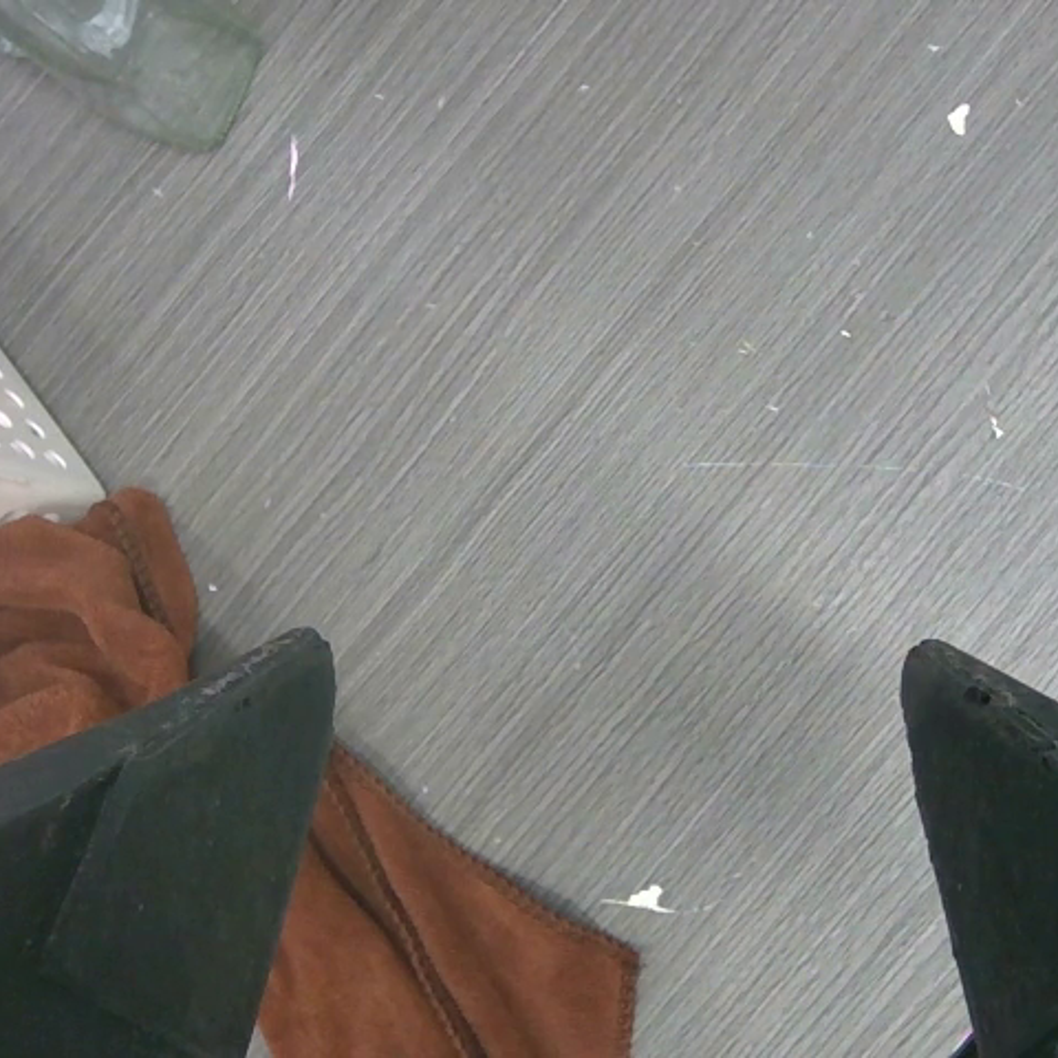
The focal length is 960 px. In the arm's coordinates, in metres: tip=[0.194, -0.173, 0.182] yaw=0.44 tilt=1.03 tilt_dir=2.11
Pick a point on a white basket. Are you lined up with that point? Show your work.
White basket: at (3, 472)
Where the gripper would land if lowered vertically: (704, 664)
Gap right in the picture ≈ -0.216 m
Gap up in the picture ≈ 0.058 m
Picture right, in the arm's axes = (cos(yaw), sin(yaw)) = (cos(0.44), sin(0.44)) = (0.905, 0.426)
Picture up, in the arm's axes = (-sin(yaw), cos(yaw)) = (-0.426, 0.905)
Move = gap right × picture right + gap up × picture up = -0.216 × (0.905, 0.426) + 0.058 × (-0.426, 0.905) = (-0.220, -0.040) m
Goal = tip + move = (0.194, -0.173) + (-0.220, -0.040) = (-0.026, -0.213) m
Length of the move = √((-0.220)² + (-0.040)²) = 0.224 m
Lined up (within 0.02 m)? 0.224 ≥ 0.02, so no
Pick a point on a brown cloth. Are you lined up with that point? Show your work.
Brown cloth: at (433, 968)
Where the gripper would land if lowered vertically: (704, 664)
Gap right in the picture ≈ -0.086 m
Gap up in the picture ≈ -0.096 m
Picture right, in the arm's axes = (cos(yaw), sin(yaw)) = (cos(0.44), sin(0.44)) = (0.905, 0.426)
Picture up, in the arm's axes = (-sin(yaw), cos(yaw)) = (-0.426, 0.905)
Move = gap right × picture right + gap up × picture up = -0.086 × (0.905, 0.426) + (-0.096) × (-0.426, 0.905) = (-0.037, -0.124) m
Goal = tip + move = (0.194, -0.173) + (-0.037, -0.124) = (0.157, -0.297) m
Length of the move = √((-0.037)² + (-0.124)²) = 0.129 m
Lined up (within 0.02 m)? 0.129 ≥ 0.02, so no
